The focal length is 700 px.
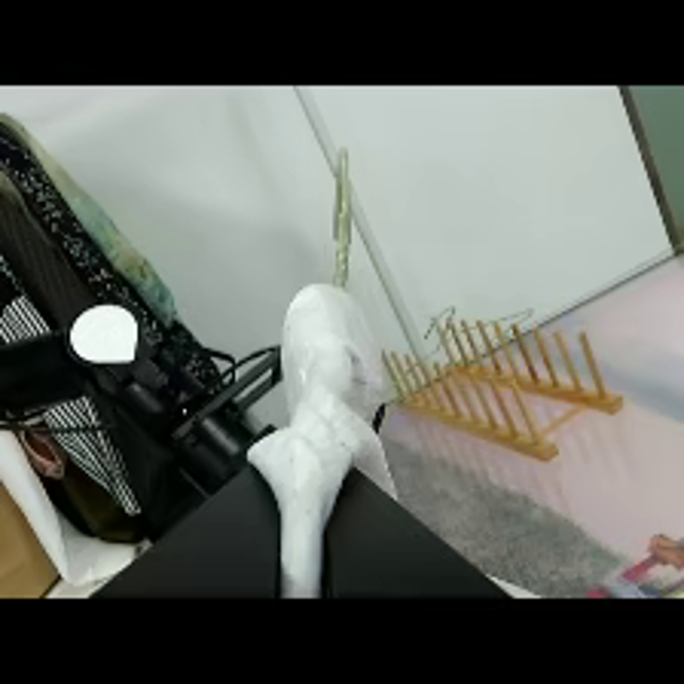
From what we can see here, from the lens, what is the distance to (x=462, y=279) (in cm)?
142.2

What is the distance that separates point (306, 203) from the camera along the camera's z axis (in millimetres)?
1369

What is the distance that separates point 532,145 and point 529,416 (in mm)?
661

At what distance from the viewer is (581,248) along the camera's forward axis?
4.617 ft

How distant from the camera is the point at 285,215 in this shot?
1364mm

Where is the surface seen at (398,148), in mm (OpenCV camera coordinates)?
(198, -451, 1370)

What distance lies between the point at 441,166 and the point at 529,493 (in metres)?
0.795

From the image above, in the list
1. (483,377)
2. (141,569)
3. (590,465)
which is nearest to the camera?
(141,569)

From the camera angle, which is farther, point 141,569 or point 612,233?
point 612,233

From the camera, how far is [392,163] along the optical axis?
137.8cm

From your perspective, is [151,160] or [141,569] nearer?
[141,569]

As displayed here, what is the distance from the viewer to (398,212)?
1.399 meters

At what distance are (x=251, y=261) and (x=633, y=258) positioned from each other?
0.765 metres

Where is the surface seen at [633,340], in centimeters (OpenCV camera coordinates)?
(50.6, -5.7, 105.7)

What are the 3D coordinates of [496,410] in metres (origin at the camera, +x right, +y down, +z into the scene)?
(0.294, 0.048, 1.037)

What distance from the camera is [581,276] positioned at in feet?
4.640

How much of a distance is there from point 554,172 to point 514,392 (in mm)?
565

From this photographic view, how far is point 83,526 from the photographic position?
1.026 meters

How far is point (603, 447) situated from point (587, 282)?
697mm

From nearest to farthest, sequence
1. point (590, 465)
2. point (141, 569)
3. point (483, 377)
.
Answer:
point (141, 569) < point (590, 465) < point (483, 377)

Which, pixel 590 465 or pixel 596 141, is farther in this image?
pixel 596 141

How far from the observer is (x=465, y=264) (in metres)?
1.416

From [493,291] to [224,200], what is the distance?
1.864ft
